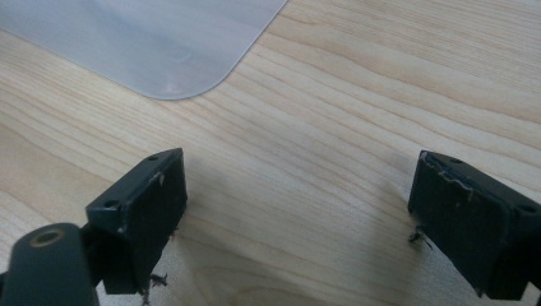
The spot at pixel column 107, row 222 and the spot at pixel column 365, row 196: which of them is farther from the lens?
1: the spot at pixel column 107, row 222 2: the spot at pixel column 365, row 196
2: the spot at pixel column 365, row 196
Depth reading at the spot at pixel column 126, row 162?
1: 14 cm 2: 8 cm
1: 14 cm
Depth-wise, which is further back, the spot at pixel column 276, row 129 or the spot at pixel column 424, row 36?
1: the spot at pixel column 424, row 36 2: the spot at pixel column 276, row 129
1: the spot at pixel column 424, row 36
